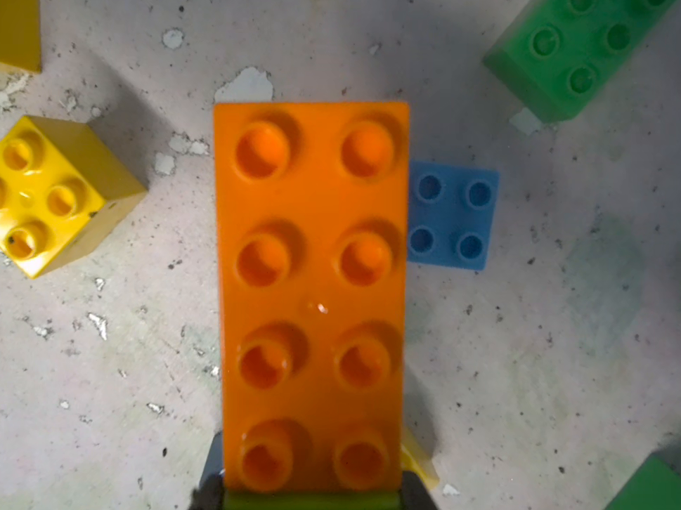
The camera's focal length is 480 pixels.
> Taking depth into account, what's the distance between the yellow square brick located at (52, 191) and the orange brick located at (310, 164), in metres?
0.094
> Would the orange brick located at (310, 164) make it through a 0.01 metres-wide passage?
No.
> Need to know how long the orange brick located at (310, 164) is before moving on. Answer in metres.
0.058
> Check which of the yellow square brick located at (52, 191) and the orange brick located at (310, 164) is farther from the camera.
yellow square brick
